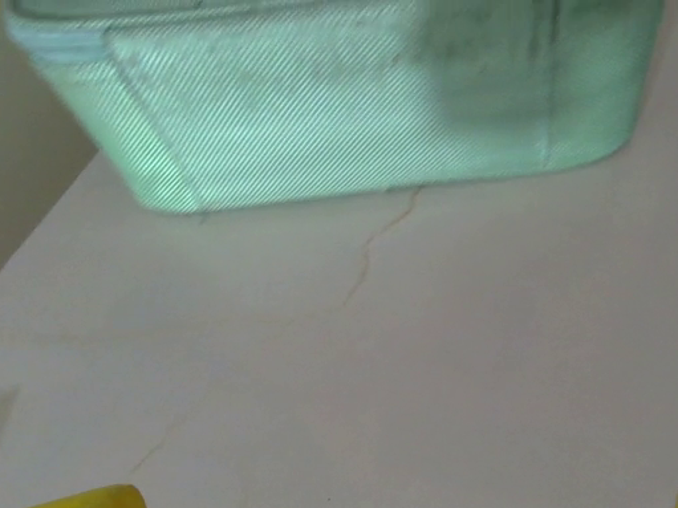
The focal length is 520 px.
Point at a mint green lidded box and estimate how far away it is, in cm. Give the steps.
Position in the image: (346, 100)
Edge pixels: (68, 106), (638, 106)
Span in pixels = 638 - 68 = 570 px
Physical span ≈ 23.1 cm
Distance from the camera = focal length * physical span / span in pixels = 520 * 23.1 / 570 = 21.1 cm
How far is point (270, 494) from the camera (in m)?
0.170
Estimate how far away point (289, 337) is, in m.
0.203
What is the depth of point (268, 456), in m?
0.177
